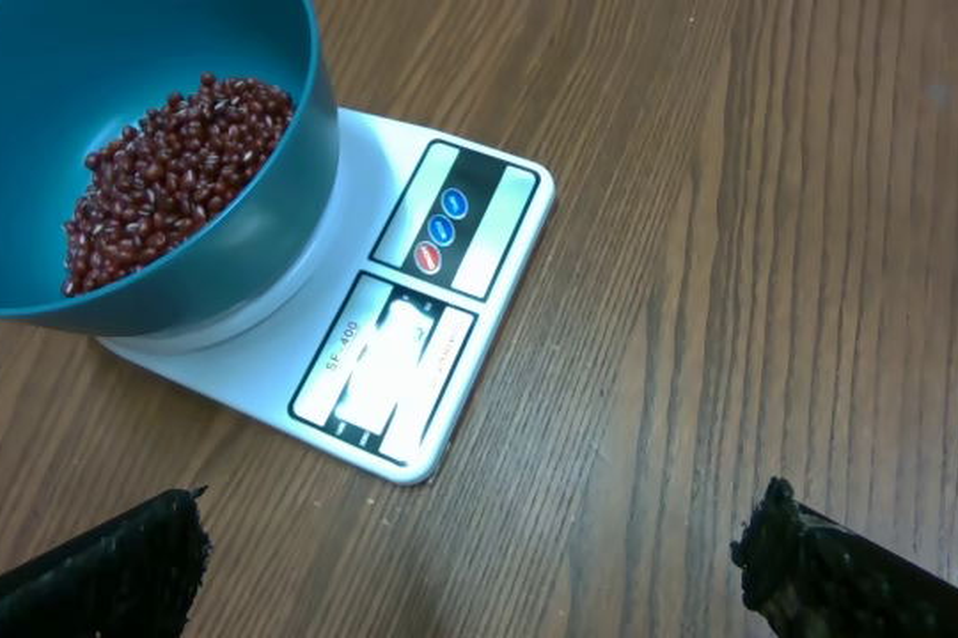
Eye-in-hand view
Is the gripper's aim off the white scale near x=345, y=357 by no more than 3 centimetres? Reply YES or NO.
NO
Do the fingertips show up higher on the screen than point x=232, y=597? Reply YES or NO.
YES
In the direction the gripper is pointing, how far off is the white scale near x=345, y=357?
13.5 centimetres
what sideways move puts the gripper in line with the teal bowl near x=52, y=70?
19.0 centimetres left
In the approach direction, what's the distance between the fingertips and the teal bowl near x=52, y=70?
20.2 centimetres
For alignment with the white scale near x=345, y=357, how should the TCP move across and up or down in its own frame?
5.8 centimetres left, 4.5 centimetres down
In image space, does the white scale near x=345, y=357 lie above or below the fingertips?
above
